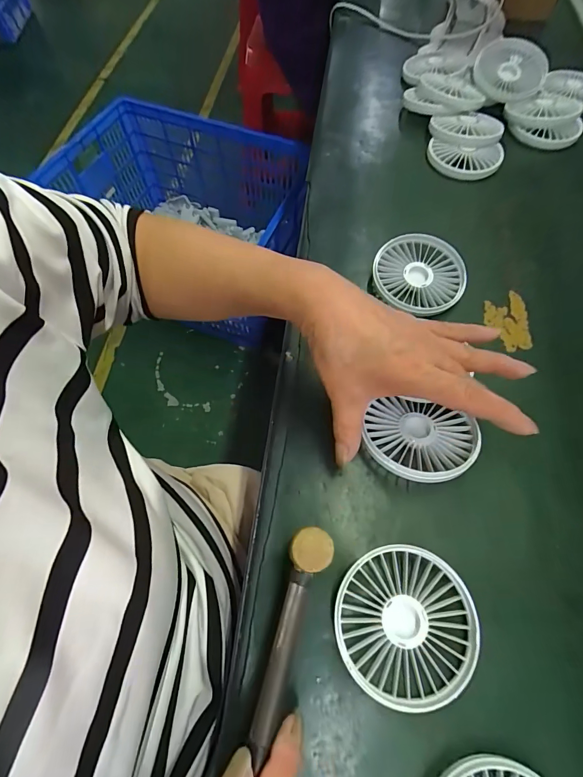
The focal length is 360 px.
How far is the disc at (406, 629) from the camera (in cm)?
23.3
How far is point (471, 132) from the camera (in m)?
0.454
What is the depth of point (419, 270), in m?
0.358
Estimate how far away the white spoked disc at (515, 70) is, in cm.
49.8
